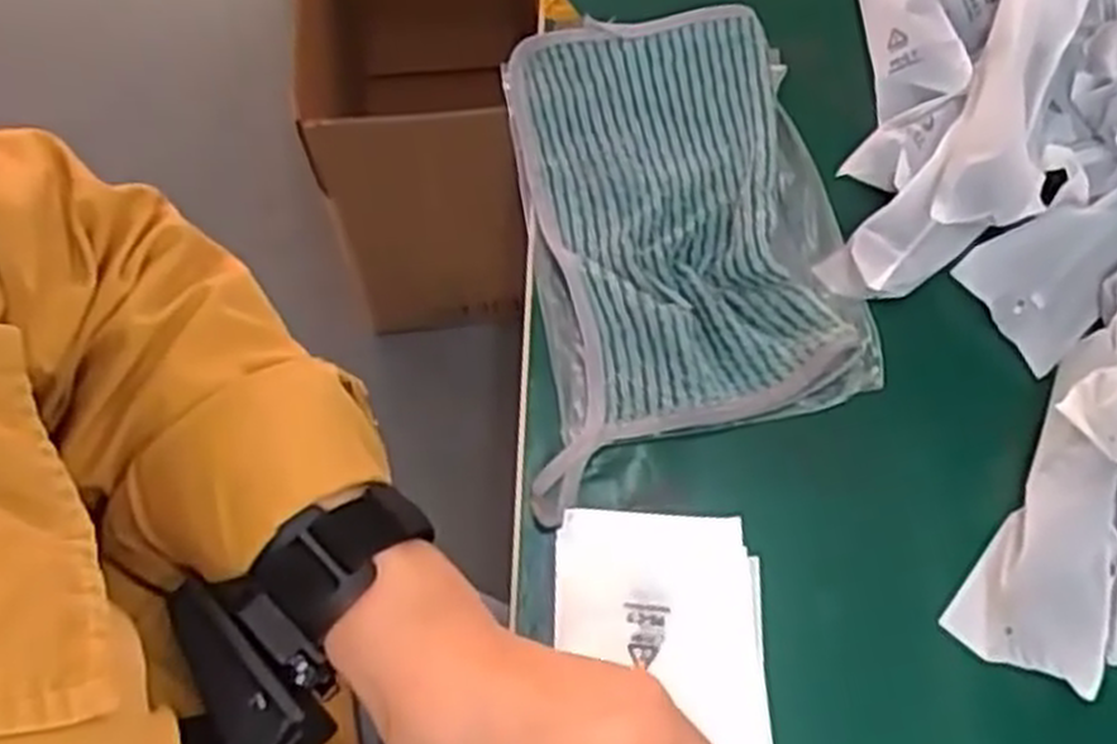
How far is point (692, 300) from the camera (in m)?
0.462
